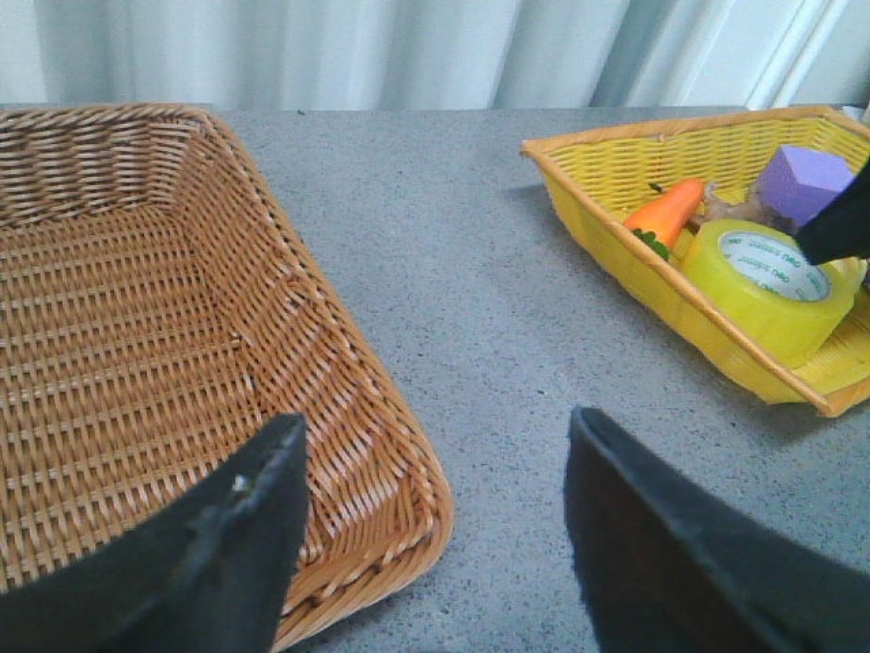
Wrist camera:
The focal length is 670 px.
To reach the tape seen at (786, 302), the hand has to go right.
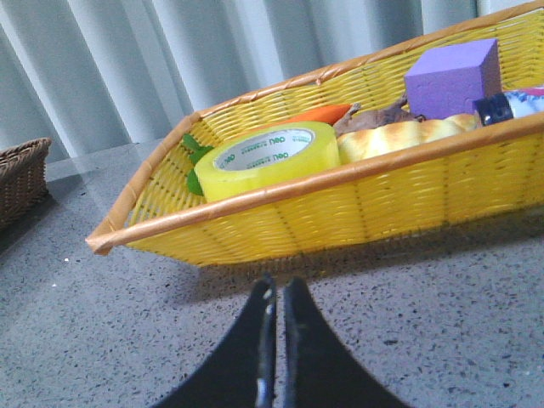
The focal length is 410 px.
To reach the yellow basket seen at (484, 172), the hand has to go right.
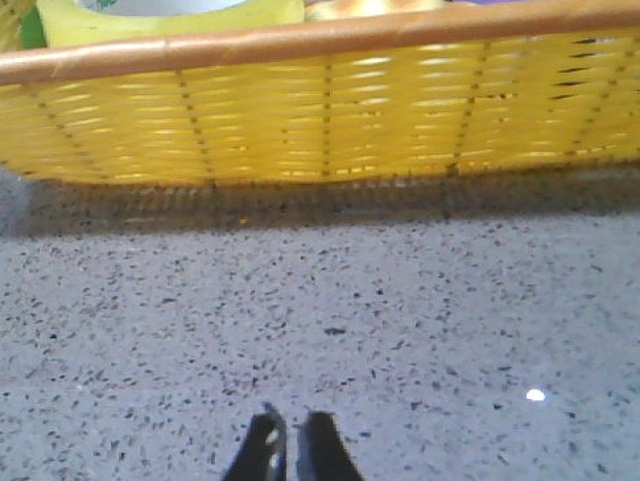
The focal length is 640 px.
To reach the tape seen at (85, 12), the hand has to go left.
